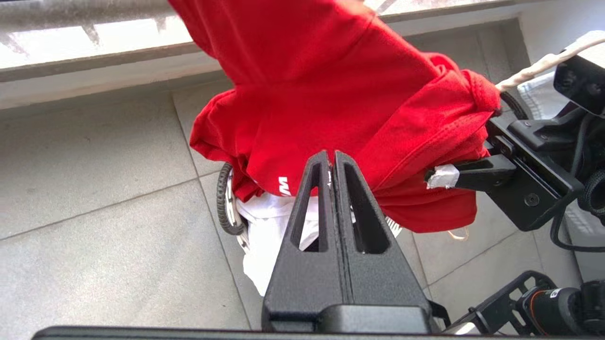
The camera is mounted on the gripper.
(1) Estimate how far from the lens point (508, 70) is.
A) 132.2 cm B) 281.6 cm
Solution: A
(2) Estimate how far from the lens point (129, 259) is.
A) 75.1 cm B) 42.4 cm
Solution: A
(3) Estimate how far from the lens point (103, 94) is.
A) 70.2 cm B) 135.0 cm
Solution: A
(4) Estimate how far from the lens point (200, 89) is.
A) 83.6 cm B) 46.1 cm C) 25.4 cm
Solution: A
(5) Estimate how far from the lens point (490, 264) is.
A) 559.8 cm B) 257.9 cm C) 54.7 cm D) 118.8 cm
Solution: D
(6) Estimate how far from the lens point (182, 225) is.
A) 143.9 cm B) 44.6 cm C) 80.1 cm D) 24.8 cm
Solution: C
